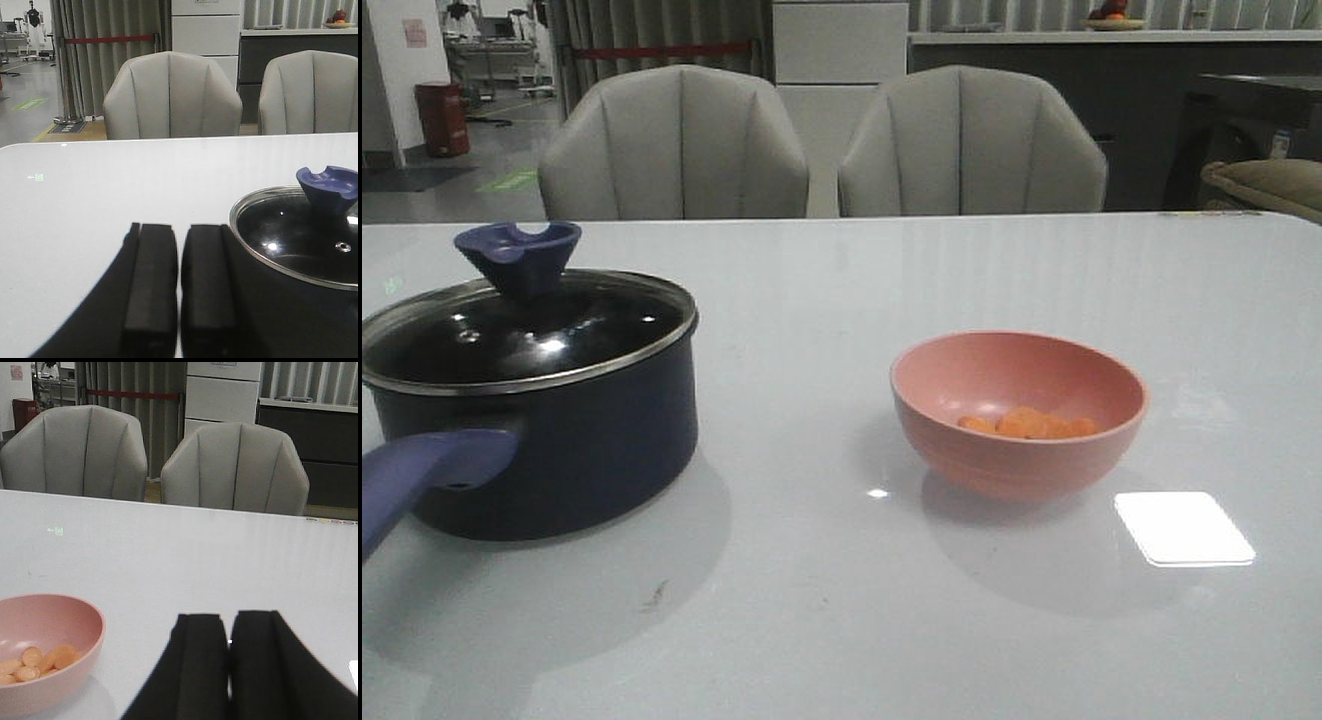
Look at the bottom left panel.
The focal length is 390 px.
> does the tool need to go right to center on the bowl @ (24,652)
No
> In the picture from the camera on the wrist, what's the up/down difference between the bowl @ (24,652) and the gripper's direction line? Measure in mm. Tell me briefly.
You need 164 millimetres down.
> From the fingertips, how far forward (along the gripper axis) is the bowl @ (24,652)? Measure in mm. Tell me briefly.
Approximately 210 millimetres.
